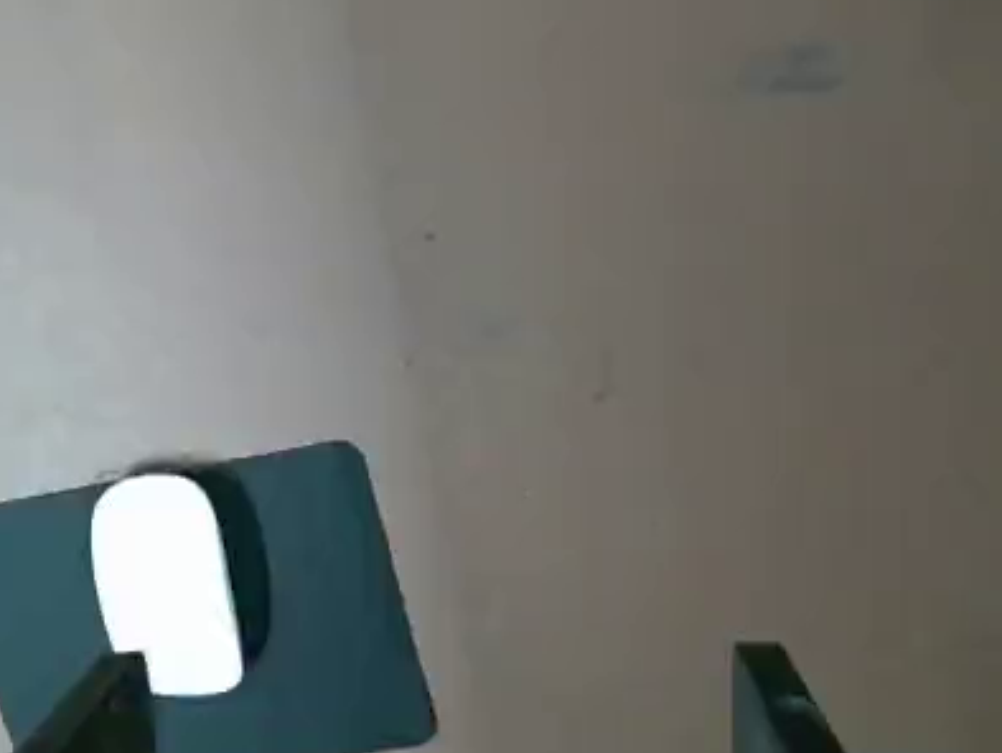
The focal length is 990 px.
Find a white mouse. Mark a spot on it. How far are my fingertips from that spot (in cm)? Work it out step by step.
Where the fingertips would meet: at (450, 654), depth ≈ 15.6 cm
White mouse: at (153, 532), depth ≈ 42.5 cm
Ahead = object depth - fingertip depth = 42.5 - 15.6 = 26.9 cm
Right of the fingertips ≈ -14.3 cm
Down from the fingertips ≈ 4.2 cm
Straight-line distance = √(ahead² + right² + down²) = √(26.9² + (-14.3)² + 4.2²) = 30.8 cm
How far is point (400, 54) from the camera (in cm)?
38.2
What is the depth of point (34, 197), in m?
0.40
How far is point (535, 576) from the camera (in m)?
0.45
